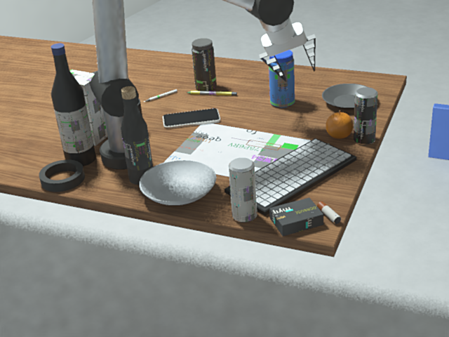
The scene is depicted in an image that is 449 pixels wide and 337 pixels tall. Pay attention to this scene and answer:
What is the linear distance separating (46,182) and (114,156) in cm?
16.9

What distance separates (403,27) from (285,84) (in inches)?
121.44

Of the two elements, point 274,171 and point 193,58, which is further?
point 193,58

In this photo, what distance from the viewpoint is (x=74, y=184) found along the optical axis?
5.477 feet

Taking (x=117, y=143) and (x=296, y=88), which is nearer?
(x=117, y=143)

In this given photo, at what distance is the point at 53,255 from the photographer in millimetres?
2929

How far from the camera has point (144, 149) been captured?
5.325 feet

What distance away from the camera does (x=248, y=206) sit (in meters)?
1.488

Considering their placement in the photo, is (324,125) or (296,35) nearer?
(296,35)

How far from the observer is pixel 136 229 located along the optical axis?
304.0 centimetres

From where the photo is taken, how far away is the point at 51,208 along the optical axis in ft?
10.559

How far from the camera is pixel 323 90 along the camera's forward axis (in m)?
2.012

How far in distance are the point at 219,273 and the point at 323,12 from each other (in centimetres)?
283.1

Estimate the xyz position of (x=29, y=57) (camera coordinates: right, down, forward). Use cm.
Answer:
(-64.3, -36.4, 236.1)

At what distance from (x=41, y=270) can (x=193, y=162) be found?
1.412m

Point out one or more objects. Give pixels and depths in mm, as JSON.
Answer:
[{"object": "battery", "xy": [329, 213], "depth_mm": 1494}, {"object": "pen", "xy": [212, 93], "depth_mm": 2027}]

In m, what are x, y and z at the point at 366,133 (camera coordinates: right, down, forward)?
(0.342, -0.083, 1.724)

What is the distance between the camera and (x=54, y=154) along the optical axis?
71.31 inches
